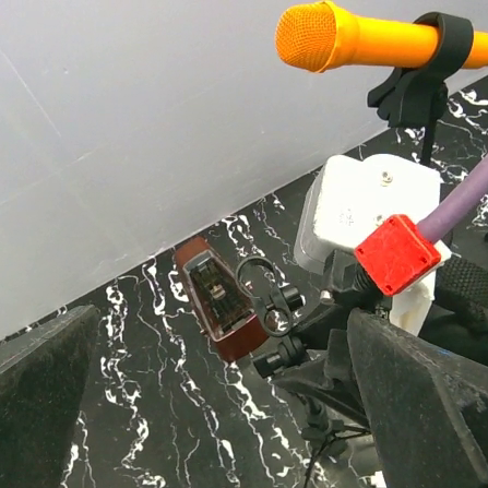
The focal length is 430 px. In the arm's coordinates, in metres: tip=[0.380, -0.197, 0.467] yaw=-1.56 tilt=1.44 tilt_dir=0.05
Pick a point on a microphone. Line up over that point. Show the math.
Microphone: pixel (319, 37)
Where the gripper would land: (309, 470)
Offset right in the picture ≈ 0.057 m
Offset up in the picture ≈ 0.243 m
Picture right, in the arm's axes = (cos(yaw), sin(yaw)) = (cos(-1.56), sin(-1.56)) = (0.011, -1.000)
Picture up, in the arm's axes = (-sin(yaw), cos(yaw)) = (1.000, 0.011)
Move = offset right · picture right + offset up · picture up = 0.057 · (0.011, -1.000) + 0.243 · (1.000, 0.011) = (0.244, -0.054) m
New position = tip + move = (0.380, -0.197) + (0.244, -0.054) = (0.624, -0.251) m
Distance to move = √(0.244² + (-0.054)²) = 0.250 m
Lined up before the move (within 0.02 m)? 0.250 ≥ 0.02, so no
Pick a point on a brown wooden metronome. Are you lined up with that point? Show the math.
Brown wooden metronome: pixel (222, 308)
Where the gripper would land: (309, 470)
Offset right in the picture ≈ -0.086 m
Offset up in the picture ≈ 0.178 m
Picture right, in the arm's axes = (cos(yaw), sin(yaw)) = (cos(-1.56), sin(-1.56)) = (0.011, -1.000)
Picture up, in the arm's axes = (-sin(yaw), cos(yaw)) = (1.000, 0.011)
Move = offset right · picture right + offset up · picture up = -0.086 · (0.011, -1.000) + 0.178 · (1.000, 0.011) = (0.177, 0.088) m
New position = tip + move = (0.380, -0.197) + (0.177, 0.088) = (0.557, -0.109) m
Distance to move = √(0.177² + 0.088²) = 0.198 m
Lined up (within 0.02 m)? 0.198 ≥ 0.02, so no
